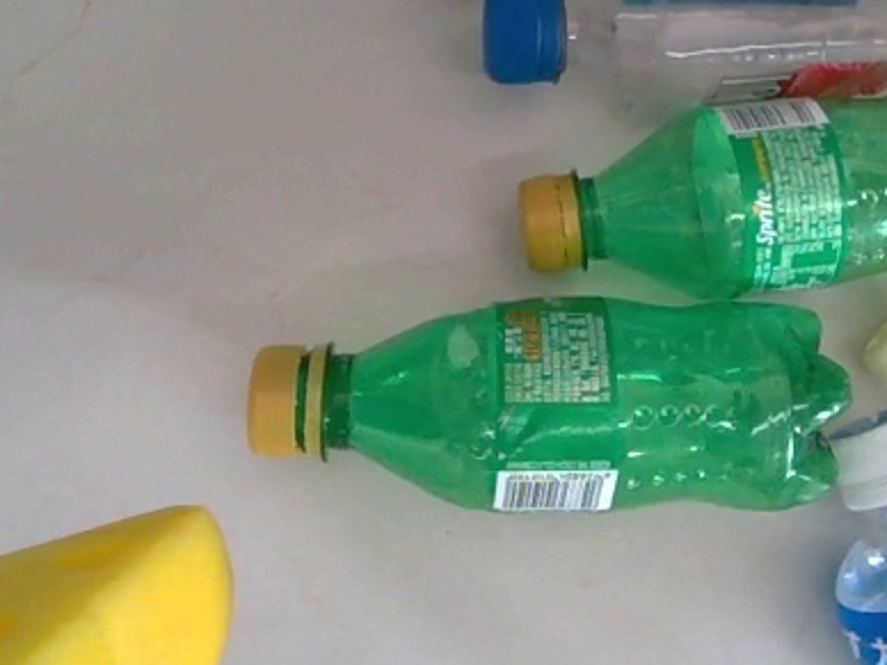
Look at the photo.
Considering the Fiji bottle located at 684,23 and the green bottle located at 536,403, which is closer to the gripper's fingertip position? the green bottle
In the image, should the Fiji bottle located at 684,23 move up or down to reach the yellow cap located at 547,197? down
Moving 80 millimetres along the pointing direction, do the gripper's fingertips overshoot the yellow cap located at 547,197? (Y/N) N
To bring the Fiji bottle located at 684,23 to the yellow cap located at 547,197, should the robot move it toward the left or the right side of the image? left
